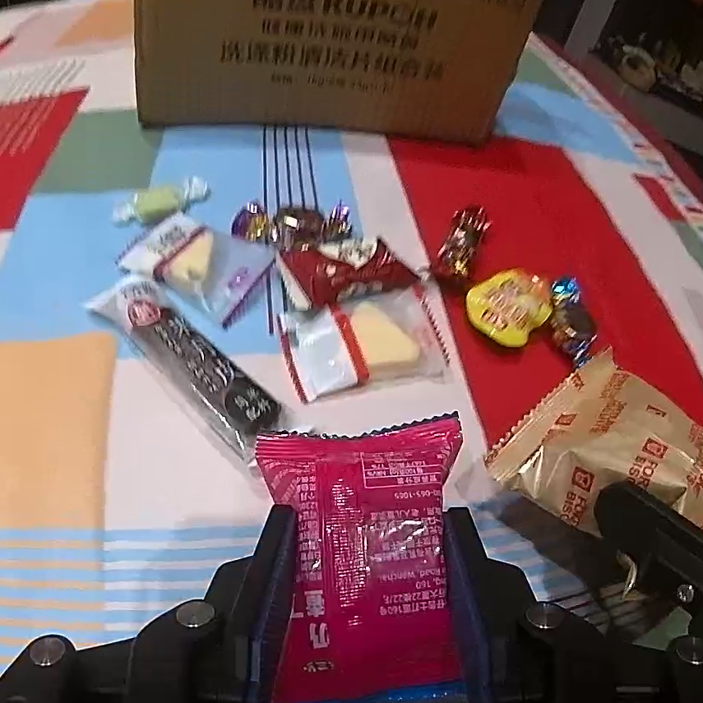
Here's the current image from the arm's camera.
In this image, which is closer: the cardboard box @ (276, 6) or the pink packet @ (367, 637)?

the pink packet

The yellow candy @ (505, 307) — how wide is it in reality?

about 31 mm

How much jaw opening does the red wrapper @ (326, 273) require?

about 25 mm

When you look at this photo, can you tell me which of the two, the gold packet @ (601, 429) or the yellow candy @ (505, 307), is positioned farther away from the camera that took it?

the yellow candy

Depth reading at the red wrapper @ (326, 273)?

about 202 mm

